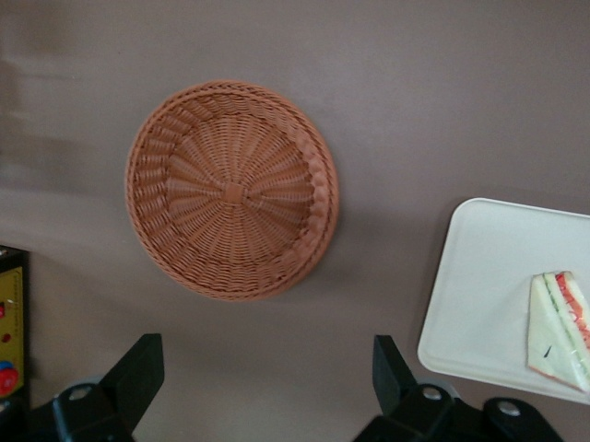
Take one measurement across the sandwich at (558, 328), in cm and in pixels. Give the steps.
Actual size ~ 13.7 cm
Endpoints: (558, 273), (558, 380)
Size in the image = 380 - 273 = 107 px
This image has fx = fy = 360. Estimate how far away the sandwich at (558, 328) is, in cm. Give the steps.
Distance from the camera = focal length * actual size / size in the image = 360 * 13.7 / 107 = 46.1 cm
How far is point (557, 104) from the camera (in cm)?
44.4
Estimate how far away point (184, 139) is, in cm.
50.6
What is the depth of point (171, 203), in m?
0.529
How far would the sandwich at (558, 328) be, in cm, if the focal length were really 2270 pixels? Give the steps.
Distance from the camera = focal length * actual size / size in the image = 2270 * 13.7 / 107 = 290.6 cm
